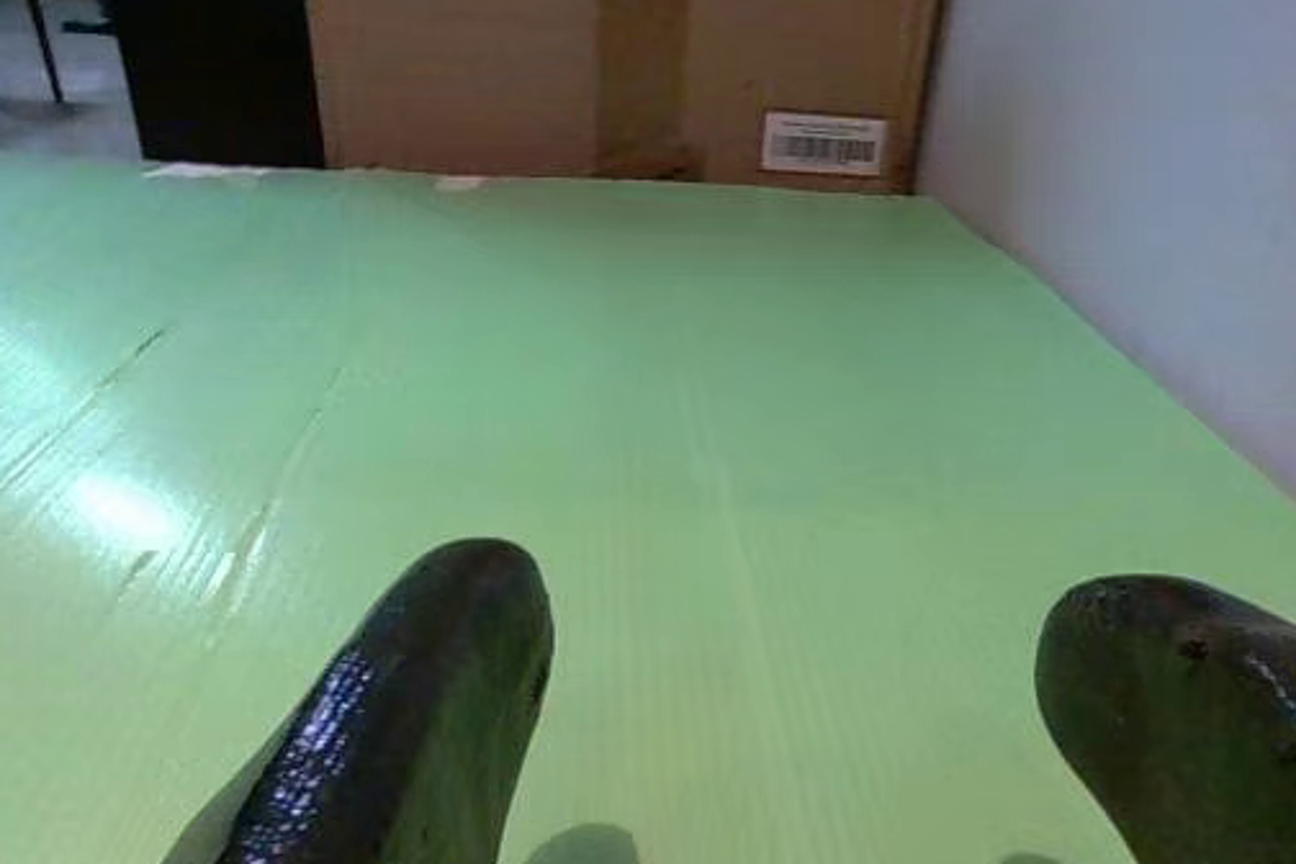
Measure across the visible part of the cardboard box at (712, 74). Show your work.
Actual size ≈ 35.7 cm
Endpoints: (317, 74), (927, 74)
Size in the image = 927 - 317 = 610 px
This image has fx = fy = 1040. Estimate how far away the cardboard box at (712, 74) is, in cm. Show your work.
Depth = focal length * actual size / size in the image = 1040 * 35.7 / 610 = 60.9 cm
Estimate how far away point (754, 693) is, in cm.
19.2
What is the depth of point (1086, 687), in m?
0.097
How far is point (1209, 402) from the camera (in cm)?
34.1
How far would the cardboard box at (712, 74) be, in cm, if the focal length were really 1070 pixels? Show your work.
Depth = focal length * actual size / size in the image = 1070 * 35.7 / 610 = 62.6 cm
